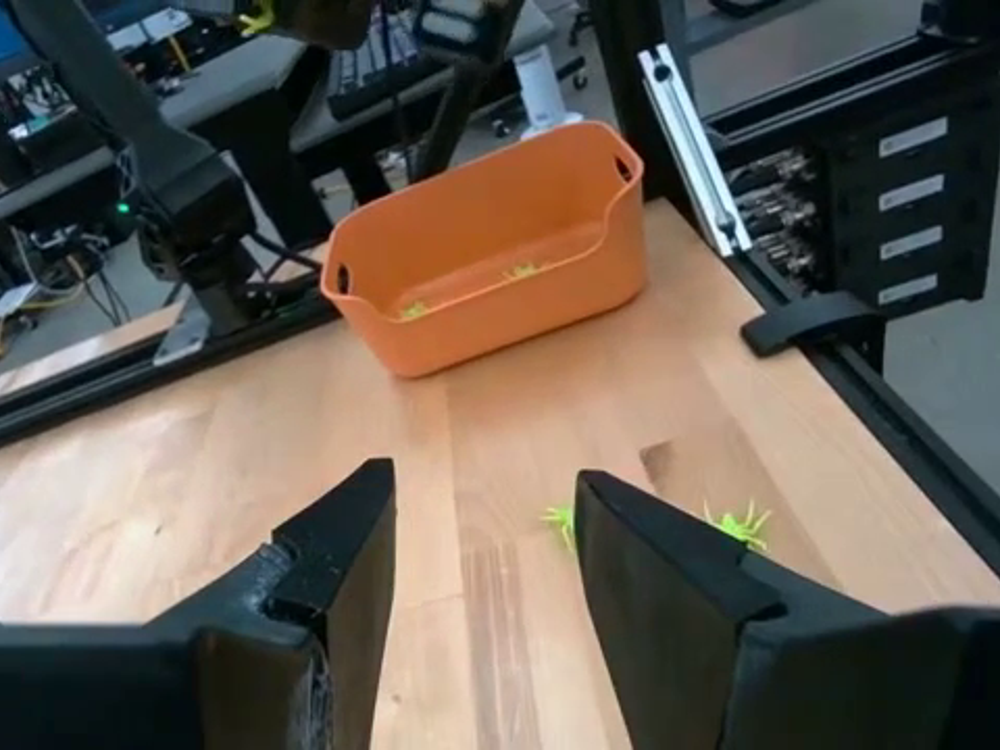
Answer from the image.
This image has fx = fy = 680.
Before I do anything, I need to know how wide the orange tray is. (Unit: m) A rough figure will do.
Probably around 0.18 meters.
From where this photo was taken, how far away is the orange tray (m)? A rough figure will do.
It's about 0.52 meters away.
What's the z-distance of the lime-green spider at (557, 517) from the camera (m)? A rough figure will do.
It's roughly 0.31 meters from the lens.
